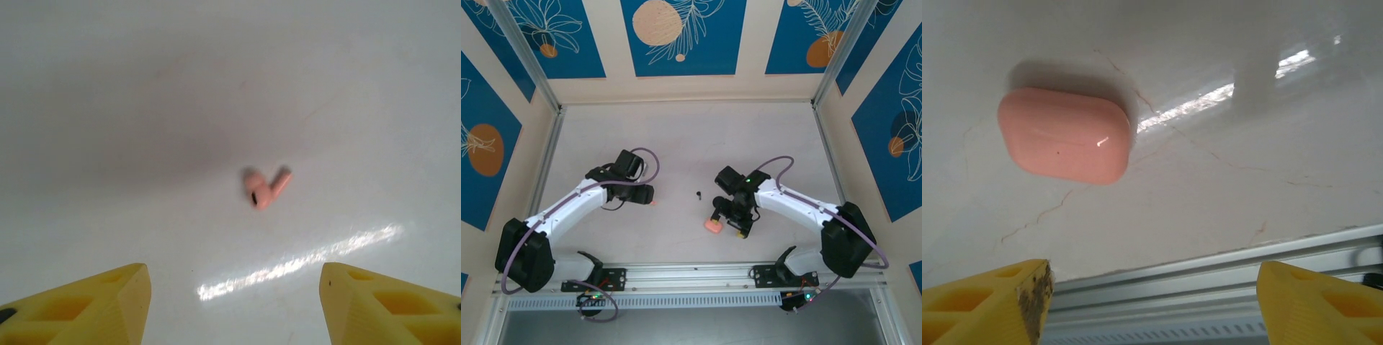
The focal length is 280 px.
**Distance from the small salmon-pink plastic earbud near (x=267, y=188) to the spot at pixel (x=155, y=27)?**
Between the spot at pixel (x=155, y=27) and the small salmon-pink plastic earbud near (x=267, y=188), the distance is 11.7 cm.

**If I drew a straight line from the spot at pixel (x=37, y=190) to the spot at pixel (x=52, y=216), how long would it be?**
The spot at pixel (x=37, y=190) and the spot at pixel (x=52, y=216) are 1.8 cm apart.

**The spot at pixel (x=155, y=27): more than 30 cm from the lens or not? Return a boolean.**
false

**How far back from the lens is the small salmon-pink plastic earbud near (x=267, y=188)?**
Relative to the camera, the small salmon-pink plastic earbud near (x=267, y=188) sits at a depth of 17.5 cm.

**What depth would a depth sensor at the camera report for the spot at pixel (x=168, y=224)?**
The camera sees the spot at pixel (x=168, y=224) at a depth of 17.7 cm.

